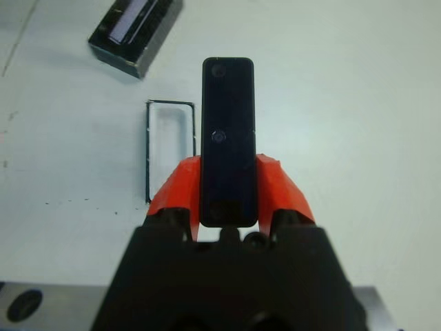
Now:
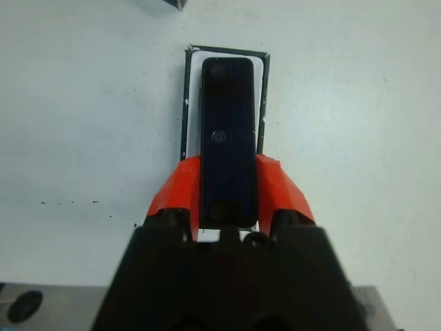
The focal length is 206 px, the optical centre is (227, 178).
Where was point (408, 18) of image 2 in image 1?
[275, 77]
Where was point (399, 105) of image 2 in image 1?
[277, 125]
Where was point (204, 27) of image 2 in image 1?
[157, 88]
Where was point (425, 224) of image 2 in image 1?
[309, 194]
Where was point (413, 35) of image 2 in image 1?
[280, 85]
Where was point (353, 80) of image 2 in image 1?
hidden
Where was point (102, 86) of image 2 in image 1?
[93, 123]
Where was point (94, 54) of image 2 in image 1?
[88, 105]
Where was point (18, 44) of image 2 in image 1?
[34, 99]
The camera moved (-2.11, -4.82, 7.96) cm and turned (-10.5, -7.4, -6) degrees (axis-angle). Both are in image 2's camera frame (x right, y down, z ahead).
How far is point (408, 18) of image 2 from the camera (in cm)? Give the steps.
Match in image 1: (275, 77)
Lens distortion: too large to triangulate
Estimated depth ≈ 13.7 cm
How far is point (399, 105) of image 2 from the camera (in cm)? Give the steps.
Match in image 1: (277, 125)
Lens distortion: small
Corrected for the turn = (277, 125) rotated by (10.5, 7.4, 6) degrees = (319, 87)
Shift in x = 319 - 399 = -80 px
Pixels from centre = 319 - 227 = 92 px
Depth = (focal length * move right - pixels from centre * move ahead) / shift = (206 * (-2.11) - 92 * 7.96) / (-80) = (-434.66 - 732.32) / (-80) = -1166.98 / (-80) = 14.6 cm
